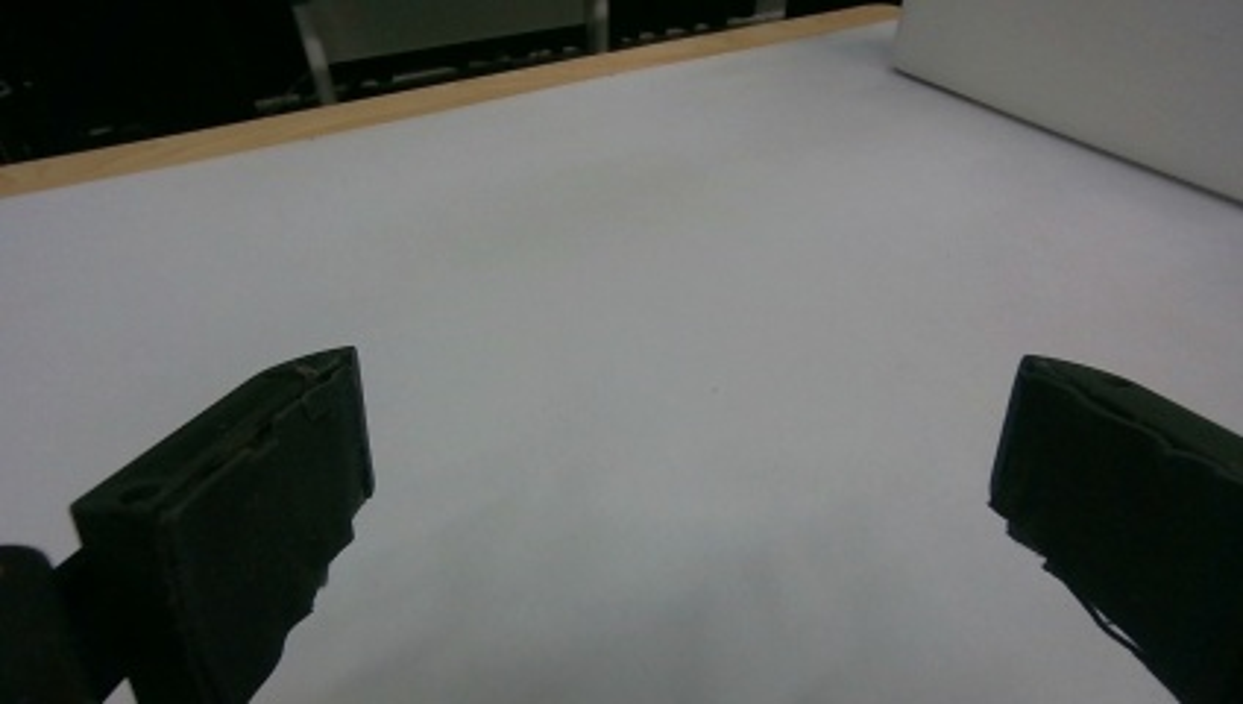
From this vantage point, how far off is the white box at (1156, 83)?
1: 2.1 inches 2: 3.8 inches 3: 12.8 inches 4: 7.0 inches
3
